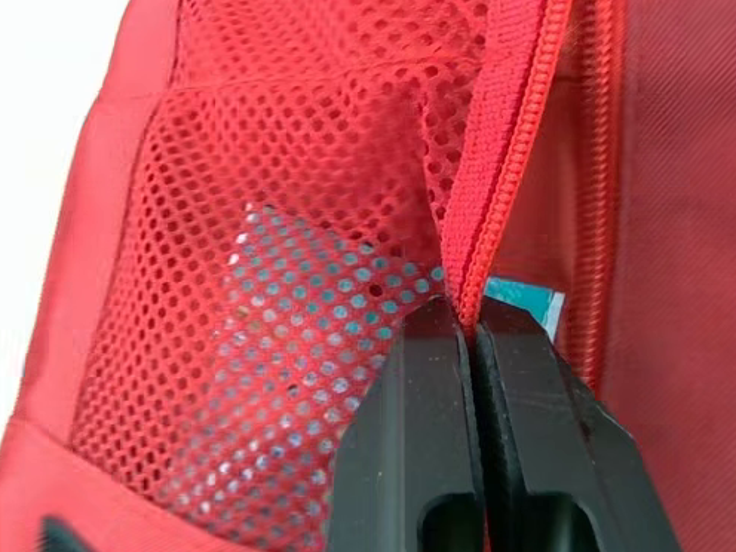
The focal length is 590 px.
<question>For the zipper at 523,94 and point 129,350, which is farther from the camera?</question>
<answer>point 129,350</answer>
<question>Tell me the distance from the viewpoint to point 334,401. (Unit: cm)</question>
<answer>roughly 10.6 centimetres</answer>
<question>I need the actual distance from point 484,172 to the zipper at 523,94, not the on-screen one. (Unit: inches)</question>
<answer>roughly 0.5 inches</answer>
